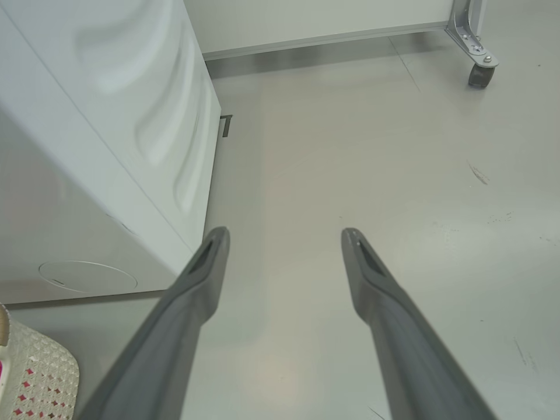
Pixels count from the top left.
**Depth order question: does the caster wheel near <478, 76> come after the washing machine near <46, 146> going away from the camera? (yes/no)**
Yes

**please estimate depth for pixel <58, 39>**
19.3 cm

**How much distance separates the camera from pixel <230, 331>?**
36.0 cm

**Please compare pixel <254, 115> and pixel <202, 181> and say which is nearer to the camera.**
Pixel <202, 181>

